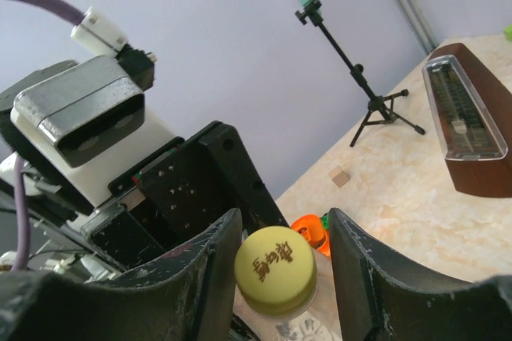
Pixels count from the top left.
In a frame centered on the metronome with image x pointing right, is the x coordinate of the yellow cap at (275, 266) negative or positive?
Negative
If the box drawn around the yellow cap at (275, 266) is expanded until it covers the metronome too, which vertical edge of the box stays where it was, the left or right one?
Left
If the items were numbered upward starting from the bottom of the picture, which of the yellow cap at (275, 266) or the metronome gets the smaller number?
The yellow cap
